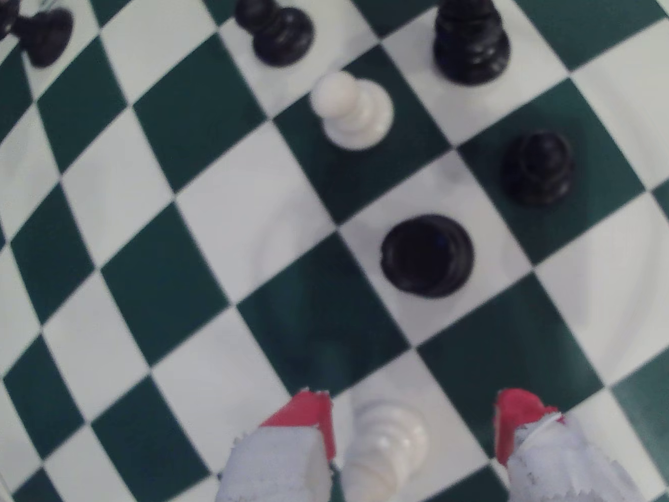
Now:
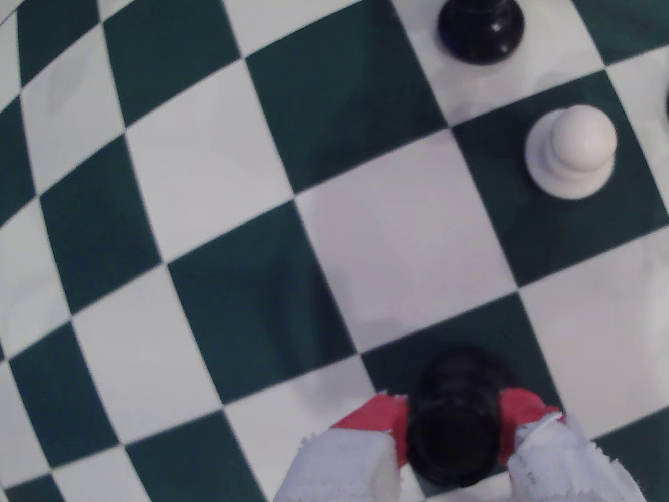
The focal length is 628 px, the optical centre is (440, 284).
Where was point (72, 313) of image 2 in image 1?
[42, 325]
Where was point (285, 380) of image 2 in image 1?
[187, 337]
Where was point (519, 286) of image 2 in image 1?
[337, 225]
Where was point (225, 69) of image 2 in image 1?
[120, 117]
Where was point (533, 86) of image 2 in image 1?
[325, 72]
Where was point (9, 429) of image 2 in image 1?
[8, 436]
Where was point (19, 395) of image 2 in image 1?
[12, 403]
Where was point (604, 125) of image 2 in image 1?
[345, 81]
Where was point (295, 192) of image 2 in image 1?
[175, 194]
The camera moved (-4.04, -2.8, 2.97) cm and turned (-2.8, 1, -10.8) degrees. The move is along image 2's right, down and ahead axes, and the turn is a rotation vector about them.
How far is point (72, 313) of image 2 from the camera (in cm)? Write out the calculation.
Same point in image 1: (42, 325)
Lens distortion: too large to triangulate
Depth by eye ~ 13.6 cm
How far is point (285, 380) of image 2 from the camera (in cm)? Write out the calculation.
Same point in image 1: (187, 337)
Lens distortion: too large to triangulate
Depth by eye ~ 13.1 cm
